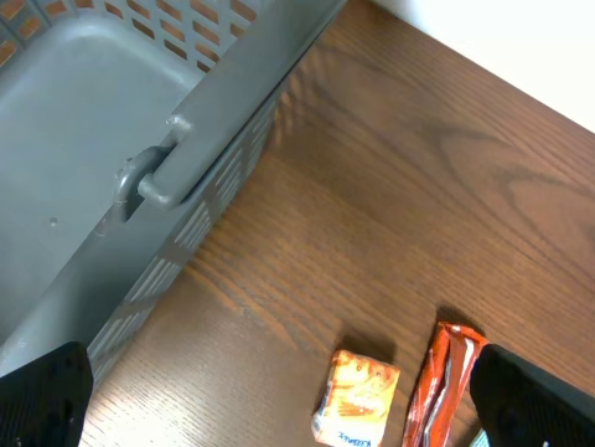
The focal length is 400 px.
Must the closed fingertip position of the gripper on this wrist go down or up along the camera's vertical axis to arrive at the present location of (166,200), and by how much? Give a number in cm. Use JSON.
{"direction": "up", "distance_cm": 4.2}

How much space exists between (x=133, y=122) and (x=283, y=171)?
0.142 m

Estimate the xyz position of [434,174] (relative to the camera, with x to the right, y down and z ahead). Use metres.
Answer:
(0.136, -0.049, 0.407)

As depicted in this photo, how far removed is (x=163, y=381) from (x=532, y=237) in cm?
37.3

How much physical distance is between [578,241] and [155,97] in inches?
16.78

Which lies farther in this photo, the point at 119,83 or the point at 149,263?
the point at 119,83

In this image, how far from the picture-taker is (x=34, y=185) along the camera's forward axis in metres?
0.315

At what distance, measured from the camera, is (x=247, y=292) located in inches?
14.36

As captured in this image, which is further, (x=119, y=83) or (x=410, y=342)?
(x=410, y=342)

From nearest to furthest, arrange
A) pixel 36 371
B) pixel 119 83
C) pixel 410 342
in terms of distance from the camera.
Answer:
pixel 36 371
pixel 119 83
pixel 410 342

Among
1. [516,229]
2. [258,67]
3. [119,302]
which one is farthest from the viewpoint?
[516,229]

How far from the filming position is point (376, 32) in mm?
433

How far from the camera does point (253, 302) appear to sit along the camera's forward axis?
36.4 centimetres

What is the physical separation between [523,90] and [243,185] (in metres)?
0.314

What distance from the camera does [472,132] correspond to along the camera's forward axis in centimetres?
42.0

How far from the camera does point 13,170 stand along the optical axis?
12.39 inches

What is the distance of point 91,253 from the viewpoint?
0.140 meters

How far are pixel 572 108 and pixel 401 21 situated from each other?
0.198 meters

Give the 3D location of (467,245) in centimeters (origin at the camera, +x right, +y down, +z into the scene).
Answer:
(16.4, 2.1, 39.6)

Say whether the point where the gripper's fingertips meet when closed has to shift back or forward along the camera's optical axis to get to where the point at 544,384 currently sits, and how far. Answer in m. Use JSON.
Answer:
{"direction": "back", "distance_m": 0.020}

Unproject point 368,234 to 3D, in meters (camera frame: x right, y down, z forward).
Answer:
(0.067, 0.010, 0.388)

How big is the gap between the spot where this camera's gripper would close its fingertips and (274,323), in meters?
0.273

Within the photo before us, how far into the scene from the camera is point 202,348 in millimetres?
351

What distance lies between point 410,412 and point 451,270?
13.4 cm

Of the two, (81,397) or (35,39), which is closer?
(81,397)

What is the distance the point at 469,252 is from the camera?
39.4 centimetres

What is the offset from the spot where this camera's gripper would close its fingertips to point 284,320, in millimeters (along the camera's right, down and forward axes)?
(-7, 54, 268)
